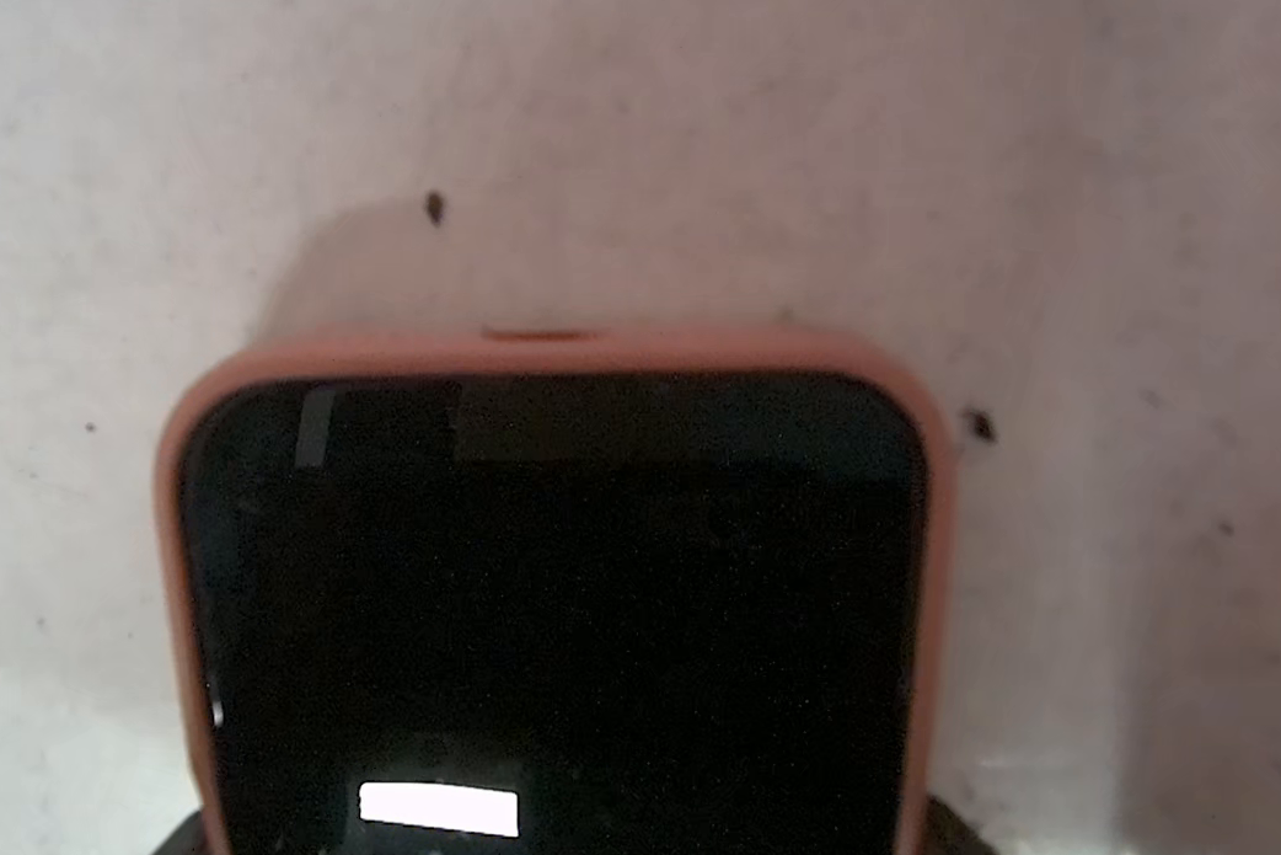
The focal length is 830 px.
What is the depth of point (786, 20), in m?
0.08
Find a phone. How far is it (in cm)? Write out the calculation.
Position in the image: (551, 577)
Opposite edges: (190, 736), (929, 731)
Apparent span = sqrt((929 - 190)**2 + (736 - 731)**2) = 739 px
True span ~ 7.3 cm
Distance from the camera = focal length * true span / apparent span = 830 * 7.3 / 739 = 8.2 cm
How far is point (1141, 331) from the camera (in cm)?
7.9
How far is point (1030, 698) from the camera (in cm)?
9.0
